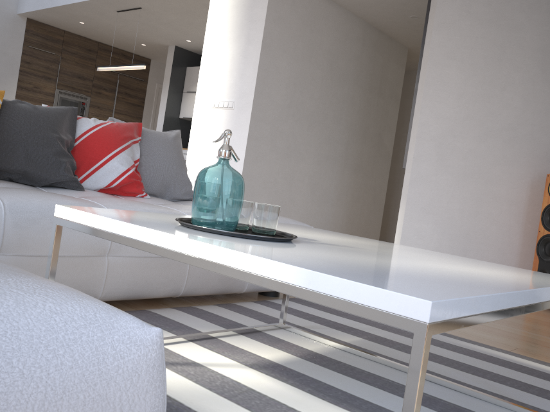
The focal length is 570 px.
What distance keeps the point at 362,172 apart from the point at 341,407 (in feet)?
16.4

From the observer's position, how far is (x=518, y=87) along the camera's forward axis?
463 cm

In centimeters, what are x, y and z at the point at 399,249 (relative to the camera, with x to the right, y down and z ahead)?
(39, 14, 181)

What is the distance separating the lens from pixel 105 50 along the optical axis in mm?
9073

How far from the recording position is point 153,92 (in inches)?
390

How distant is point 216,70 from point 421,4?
2.02 metres

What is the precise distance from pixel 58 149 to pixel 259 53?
2.71 metres

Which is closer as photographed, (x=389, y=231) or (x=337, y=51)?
(x=337, y=51)

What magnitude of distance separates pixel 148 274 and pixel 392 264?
4.09ft

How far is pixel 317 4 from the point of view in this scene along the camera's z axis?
17.7ft

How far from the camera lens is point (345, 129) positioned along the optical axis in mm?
6052

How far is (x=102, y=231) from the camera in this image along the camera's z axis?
1389 millimetres

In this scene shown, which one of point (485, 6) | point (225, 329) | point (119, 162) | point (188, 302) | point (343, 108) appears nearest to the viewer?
point (225, 329)

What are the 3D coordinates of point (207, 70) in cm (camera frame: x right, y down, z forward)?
(-64, -128, 531)

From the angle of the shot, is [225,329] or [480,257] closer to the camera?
[225,329]

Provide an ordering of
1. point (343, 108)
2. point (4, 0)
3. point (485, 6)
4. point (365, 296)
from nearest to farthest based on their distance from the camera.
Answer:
1. point (365, 296)
2. point (485, 6)
3. point (343, 108)
4. point (4, 0)

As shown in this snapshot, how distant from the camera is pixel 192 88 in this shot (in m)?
8.55

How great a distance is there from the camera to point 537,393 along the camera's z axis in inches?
79.0

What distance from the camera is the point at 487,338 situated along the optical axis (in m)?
2.88

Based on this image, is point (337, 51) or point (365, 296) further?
point (337, 51)

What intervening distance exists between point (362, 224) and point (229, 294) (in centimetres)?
379

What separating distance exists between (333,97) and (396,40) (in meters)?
1.41

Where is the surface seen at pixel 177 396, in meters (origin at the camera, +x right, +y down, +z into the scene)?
(-0.25, 0.49, 1.46)
